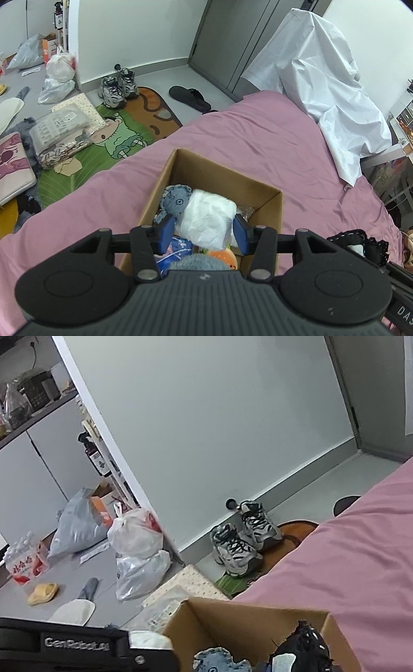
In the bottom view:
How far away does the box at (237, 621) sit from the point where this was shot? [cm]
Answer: Depth: 33 cm.
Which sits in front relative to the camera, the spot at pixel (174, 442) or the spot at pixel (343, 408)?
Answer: It looks like the spot at pixel (174, 442) is nearer.
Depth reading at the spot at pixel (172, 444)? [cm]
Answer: The depth is 135 cm.
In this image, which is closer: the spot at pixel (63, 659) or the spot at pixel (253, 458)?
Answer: I'd say the spot at pixel (63, 659).
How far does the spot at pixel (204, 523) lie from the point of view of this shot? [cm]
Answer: 147 cm.
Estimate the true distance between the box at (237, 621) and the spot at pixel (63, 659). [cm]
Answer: Just about 20 cm.
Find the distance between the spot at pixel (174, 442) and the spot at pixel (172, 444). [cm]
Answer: Roughly 1 cm.
